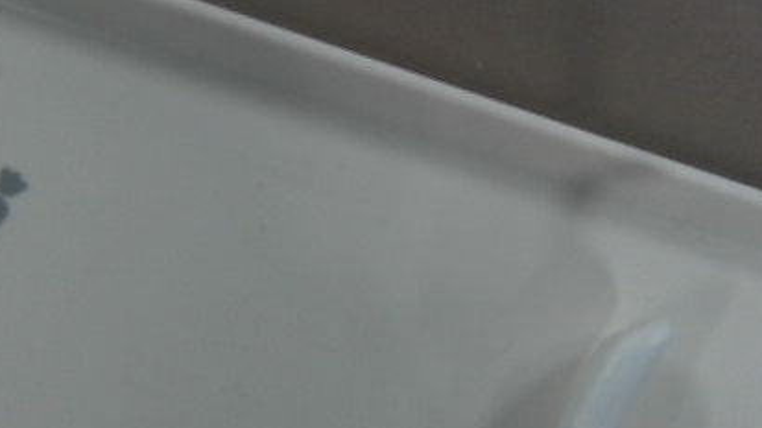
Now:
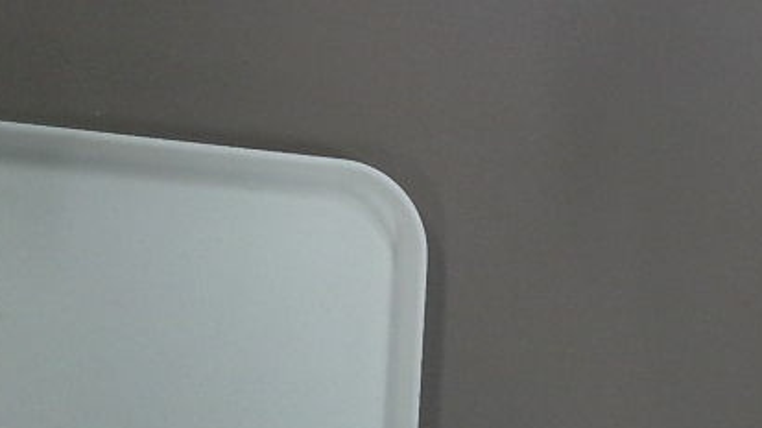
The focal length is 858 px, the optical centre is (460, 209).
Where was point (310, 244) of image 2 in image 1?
out of view
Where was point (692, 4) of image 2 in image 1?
out of view
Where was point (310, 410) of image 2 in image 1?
out of view
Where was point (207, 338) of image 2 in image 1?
out of view
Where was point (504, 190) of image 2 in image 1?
out of view
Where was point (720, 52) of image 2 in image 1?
out of view
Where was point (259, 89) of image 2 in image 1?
out of view
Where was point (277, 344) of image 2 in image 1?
out of view
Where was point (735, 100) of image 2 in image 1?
out of view
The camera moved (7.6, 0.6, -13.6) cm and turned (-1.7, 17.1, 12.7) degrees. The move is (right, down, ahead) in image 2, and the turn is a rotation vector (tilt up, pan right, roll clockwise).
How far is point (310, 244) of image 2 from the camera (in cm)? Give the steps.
In image 1: out of view, so can't triangulate
Estimated depth ≈ 31.9 cm
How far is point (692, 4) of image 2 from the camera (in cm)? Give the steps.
In image 1: out of view, so can't triangulate
Estimated depth ≈ 39.5 cm
